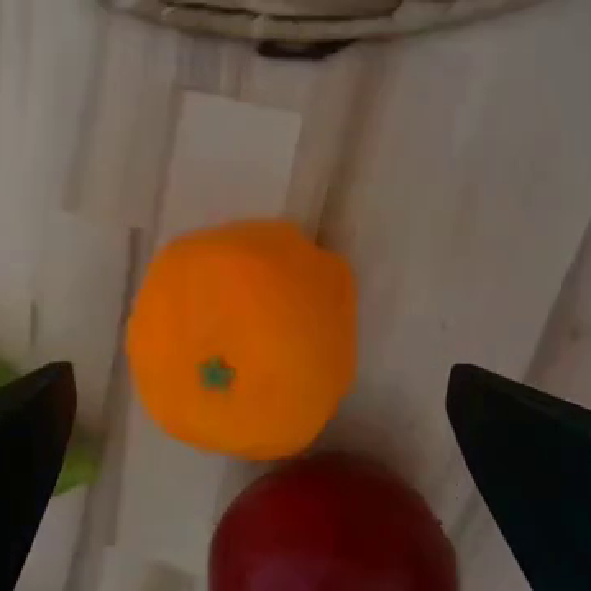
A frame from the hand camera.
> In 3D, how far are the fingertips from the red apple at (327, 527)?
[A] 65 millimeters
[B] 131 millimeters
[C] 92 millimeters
[A] 65 millimeters
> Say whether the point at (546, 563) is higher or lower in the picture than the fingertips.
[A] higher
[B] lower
[B] lower
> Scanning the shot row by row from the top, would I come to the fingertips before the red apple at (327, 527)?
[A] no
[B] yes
[B] yes
